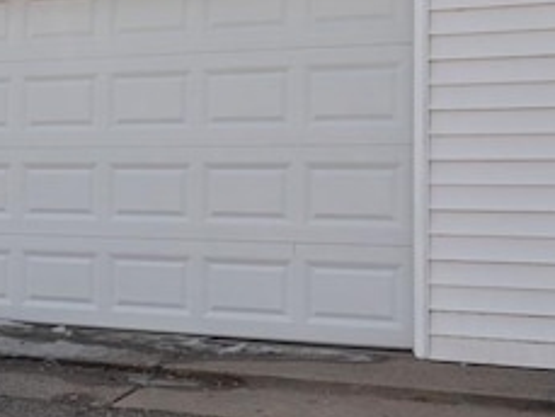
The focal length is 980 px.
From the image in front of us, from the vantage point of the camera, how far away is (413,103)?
6167 mm

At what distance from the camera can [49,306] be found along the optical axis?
6.90 metres

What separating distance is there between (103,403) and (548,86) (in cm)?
310

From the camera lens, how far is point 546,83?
5890 millimetres

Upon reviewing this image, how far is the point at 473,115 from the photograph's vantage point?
600 centimetres

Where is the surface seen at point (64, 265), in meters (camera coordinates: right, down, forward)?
(-1.52, 0.41, 6.86)

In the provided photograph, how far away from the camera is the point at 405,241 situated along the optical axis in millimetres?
6239

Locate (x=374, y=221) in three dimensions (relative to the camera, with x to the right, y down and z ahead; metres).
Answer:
(0.59, 0.08, 6.29)

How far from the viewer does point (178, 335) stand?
258 inches

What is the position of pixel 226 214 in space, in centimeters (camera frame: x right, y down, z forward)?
(-35, 4, 652)

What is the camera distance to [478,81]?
235 inches

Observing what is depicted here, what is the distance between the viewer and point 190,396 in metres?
5.29

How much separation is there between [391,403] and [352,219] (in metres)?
1.44

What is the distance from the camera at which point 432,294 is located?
609cm
